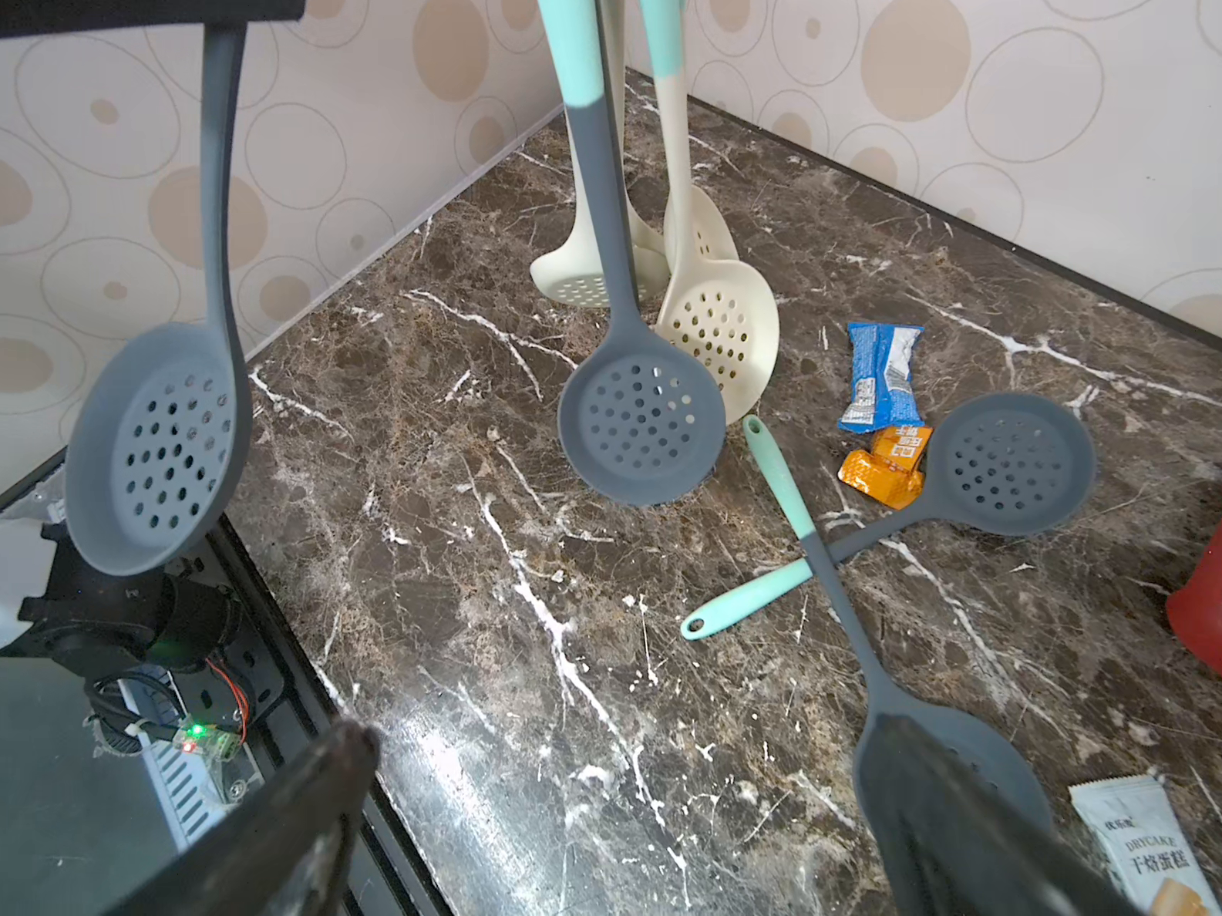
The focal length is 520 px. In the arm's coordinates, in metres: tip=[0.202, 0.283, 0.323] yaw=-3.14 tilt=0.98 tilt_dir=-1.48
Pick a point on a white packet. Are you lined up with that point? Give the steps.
White packet: at (1126, 811)
Going straight down, the gripper lands at: (682, 755)
Gap right in the image ≈ 0.266 m
Gap up in the image ≈ -0.025 m
Image right, in the arm's axes = (cos(yaw), sin(yaw)) = (cos(-3.14), sin(-3.14)) = (-1.000, -0.002)
Image up, in the arm's axes = (-sin(yaw), cos(yaw)) = (0.002, -1.000)
Move = gap right * image right + gap up * image up = 0.266 * (-1.000, -0.002) + (-0.025) * (0.002, -1.000) = (-0.266, 0.024) m
Goal = tip + move = (0.202, 0.283) + (-0.266, 0.024) = (-0.064, 0.307) m
Length of the move = sqrt((-0.266)^2 + 0.024^2) = 0.267 m
Lined up (within 0.02 m)? 0.267 >= 0.02, so no
